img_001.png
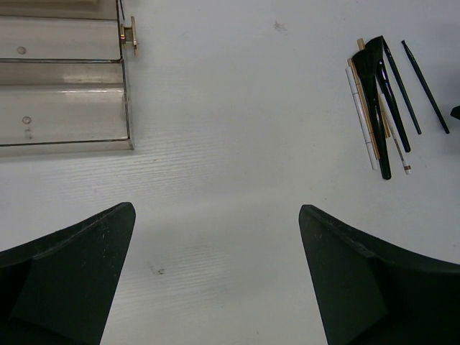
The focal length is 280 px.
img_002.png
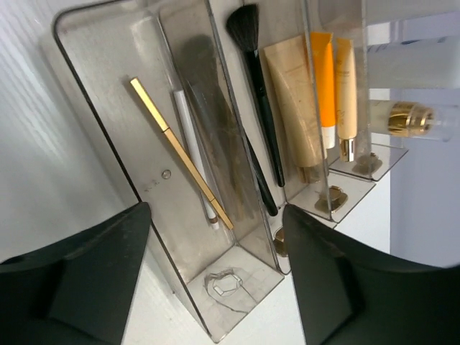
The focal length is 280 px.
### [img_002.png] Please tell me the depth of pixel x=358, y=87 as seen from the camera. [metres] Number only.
0.265

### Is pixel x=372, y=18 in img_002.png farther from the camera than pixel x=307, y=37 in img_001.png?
no

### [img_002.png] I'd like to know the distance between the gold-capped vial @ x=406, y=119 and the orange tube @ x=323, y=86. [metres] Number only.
0.092

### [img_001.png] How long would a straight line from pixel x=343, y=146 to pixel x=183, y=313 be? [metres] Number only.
0.301

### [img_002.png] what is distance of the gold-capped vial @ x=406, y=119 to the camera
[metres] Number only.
0.277

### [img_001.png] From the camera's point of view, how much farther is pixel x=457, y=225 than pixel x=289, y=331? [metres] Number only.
0.075

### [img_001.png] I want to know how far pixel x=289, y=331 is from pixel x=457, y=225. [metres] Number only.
0.311

